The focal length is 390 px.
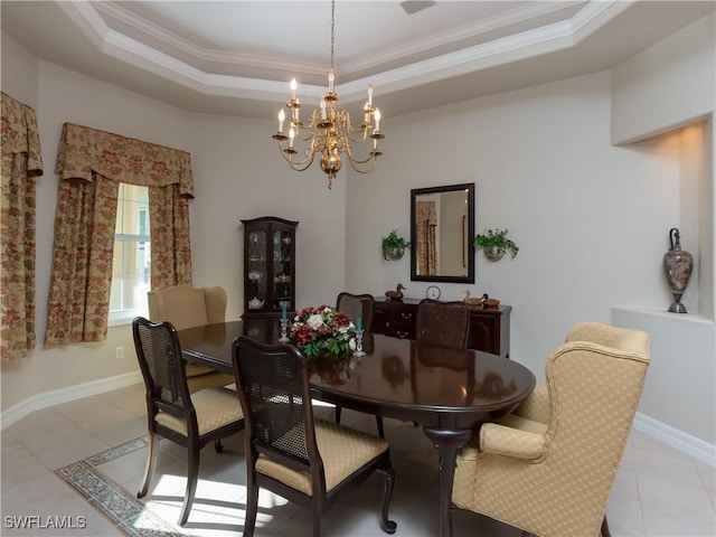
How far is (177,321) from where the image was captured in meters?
3.27

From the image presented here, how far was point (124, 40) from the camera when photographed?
338 cm

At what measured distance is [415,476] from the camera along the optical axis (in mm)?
2408

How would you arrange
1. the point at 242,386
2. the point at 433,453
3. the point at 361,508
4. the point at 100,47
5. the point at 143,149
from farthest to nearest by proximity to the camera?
the point at 143,149 > the point at 100,47 > the point at 433,453 > the point at 361,508 > the point at 242,386

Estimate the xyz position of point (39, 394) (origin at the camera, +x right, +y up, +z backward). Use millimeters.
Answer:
(-2776, -1098, -3420)

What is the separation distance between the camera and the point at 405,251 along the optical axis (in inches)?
181

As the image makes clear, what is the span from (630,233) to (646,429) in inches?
62.8

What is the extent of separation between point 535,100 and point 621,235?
1513 millimetres

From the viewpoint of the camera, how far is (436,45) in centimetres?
357

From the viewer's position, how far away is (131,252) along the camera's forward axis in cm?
423

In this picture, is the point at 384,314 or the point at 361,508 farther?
the point at 384,314

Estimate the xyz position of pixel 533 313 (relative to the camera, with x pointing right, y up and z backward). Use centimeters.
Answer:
(171, -44, -383)

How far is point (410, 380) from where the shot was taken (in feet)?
6.01

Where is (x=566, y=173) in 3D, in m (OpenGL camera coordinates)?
(1.93, 0.88, -3.63)

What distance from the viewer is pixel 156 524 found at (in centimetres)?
197

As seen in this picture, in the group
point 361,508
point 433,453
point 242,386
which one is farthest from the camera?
point 433,453

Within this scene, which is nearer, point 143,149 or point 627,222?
point 627,222

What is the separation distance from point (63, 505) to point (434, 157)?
4194 millimetres

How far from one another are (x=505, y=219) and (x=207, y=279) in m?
3.40

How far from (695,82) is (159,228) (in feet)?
15.8

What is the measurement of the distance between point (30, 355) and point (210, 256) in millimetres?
1887

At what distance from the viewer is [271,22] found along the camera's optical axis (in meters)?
3.32
